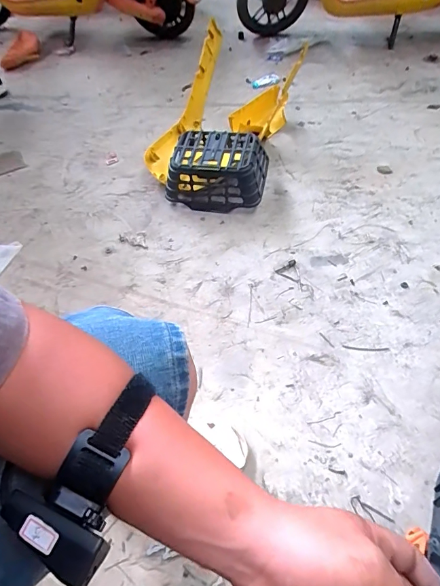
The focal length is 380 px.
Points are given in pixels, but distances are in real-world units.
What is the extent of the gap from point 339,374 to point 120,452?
28.19 inches

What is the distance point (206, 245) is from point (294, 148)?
58.8cm

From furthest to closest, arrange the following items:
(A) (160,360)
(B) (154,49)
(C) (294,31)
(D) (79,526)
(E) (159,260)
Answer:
(C) (294,31)
(B) (154,49)
(E) (159,260)
(A) (160,360)
(D) (79,526)

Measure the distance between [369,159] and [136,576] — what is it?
4.556 ft

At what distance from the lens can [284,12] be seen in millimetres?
2184

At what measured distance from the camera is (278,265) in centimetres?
108.2

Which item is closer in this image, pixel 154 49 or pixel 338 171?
pixel 338 171

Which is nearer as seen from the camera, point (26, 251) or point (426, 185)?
point (26, 251)

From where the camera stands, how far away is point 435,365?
0.88 metres

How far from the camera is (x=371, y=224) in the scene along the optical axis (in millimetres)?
1178

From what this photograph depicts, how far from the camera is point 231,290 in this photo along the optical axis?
1.04 metres

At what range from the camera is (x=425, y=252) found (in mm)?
1091

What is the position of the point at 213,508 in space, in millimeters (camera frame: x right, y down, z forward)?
(-4, 135, 241)

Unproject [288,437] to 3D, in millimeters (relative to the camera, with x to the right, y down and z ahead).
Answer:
(143, 300, 796)

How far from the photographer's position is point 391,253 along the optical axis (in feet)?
3.58

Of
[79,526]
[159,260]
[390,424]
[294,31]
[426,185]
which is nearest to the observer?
[79,526]

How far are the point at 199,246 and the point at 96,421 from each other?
3.057 ft

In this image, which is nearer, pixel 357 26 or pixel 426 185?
pixel 426 185

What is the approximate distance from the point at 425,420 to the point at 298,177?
886mm

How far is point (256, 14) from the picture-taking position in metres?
2.28

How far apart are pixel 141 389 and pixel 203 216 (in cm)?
99.9

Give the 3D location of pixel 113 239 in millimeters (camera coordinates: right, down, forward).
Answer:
(-322, -160, 1158)

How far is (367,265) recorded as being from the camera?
3.519 ft
